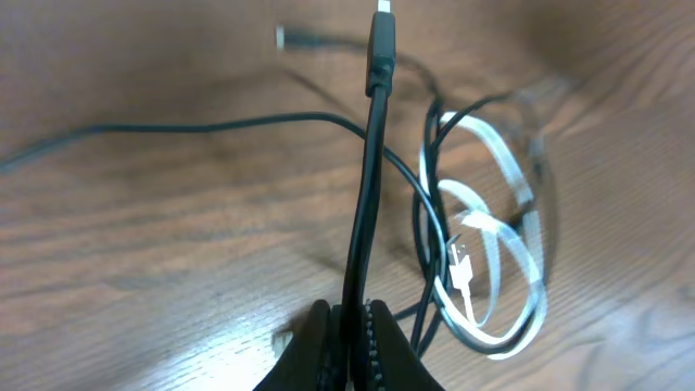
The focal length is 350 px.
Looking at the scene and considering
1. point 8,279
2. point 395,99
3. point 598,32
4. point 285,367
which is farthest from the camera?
point 598,32

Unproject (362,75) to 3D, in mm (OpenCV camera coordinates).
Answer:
(8, -84, 245)

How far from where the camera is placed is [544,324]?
0.932ft

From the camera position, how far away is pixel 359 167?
0.783 ft

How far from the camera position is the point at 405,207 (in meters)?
0.248

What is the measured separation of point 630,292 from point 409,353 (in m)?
0.362

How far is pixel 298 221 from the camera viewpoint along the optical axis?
221mm

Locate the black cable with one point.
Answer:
[369,173]

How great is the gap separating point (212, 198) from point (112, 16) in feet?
0.374

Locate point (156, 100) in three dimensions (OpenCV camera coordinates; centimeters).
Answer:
(-11.0, -5.4, 19.8)

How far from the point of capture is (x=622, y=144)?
0.337m

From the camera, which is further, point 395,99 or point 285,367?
point 395,99

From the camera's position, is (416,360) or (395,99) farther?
(395,99)

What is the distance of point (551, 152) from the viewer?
0.303m

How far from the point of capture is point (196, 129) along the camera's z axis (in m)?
0.204

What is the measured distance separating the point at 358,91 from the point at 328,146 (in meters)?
0.045

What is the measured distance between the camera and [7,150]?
0.567 ft

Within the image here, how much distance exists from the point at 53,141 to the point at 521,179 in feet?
1.027
